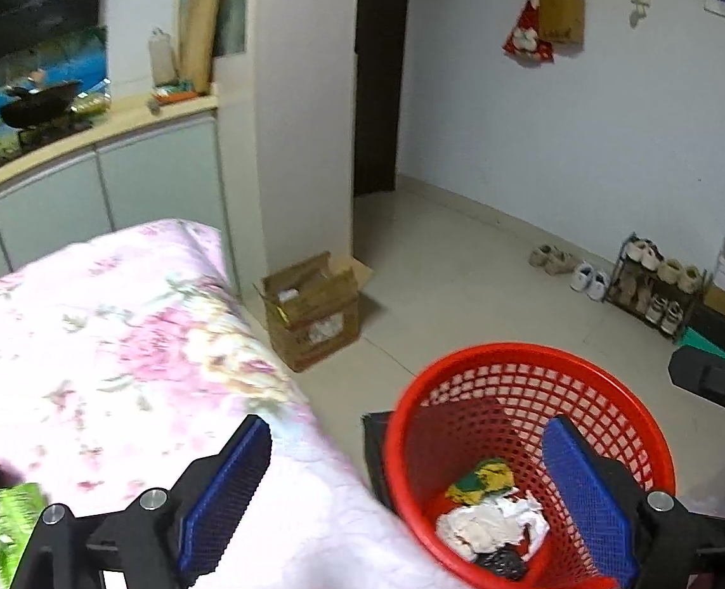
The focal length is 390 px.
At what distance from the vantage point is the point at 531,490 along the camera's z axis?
34.0 centimetres

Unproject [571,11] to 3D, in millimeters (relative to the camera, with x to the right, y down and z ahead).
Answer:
(862, -1271, 1195)

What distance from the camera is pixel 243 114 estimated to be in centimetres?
92.2

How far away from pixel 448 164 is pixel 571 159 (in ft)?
2.564

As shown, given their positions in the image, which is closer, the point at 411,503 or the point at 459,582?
the point at 459,582

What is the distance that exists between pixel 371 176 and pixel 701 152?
187.0cm

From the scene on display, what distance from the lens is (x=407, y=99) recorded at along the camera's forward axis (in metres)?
2.212

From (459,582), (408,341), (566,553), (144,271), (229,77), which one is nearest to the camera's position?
(459,582)

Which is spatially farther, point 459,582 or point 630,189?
point 630,189

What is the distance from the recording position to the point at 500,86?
172.8 cm

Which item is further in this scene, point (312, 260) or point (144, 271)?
point (312, 260)

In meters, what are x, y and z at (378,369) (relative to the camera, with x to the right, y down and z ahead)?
(0.050, 0.233, 1.195)

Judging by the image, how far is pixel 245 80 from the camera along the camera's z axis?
859 millimetres

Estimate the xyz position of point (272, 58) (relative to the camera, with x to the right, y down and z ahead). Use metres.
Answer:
(-0.237, -0.587, 0.831)

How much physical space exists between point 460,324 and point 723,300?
1124mm

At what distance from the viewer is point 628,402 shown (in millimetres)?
245

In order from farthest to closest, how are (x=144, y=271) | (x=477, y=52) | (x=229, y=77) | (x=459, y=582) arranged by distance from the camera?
(x=477, y=52) → (x=229, y=77) → (x=144, y=271) → (x=459, y=582)

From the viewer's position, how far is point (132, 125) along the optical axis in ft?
2.927

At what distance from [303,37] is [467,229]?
55.93 inches

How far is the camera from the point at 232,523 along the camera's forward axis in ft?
0.258

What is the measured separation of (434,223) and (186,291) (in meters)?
1.883

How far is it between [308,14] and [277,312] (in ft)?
2.703

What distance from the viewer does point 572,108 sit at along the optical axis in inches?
58.75
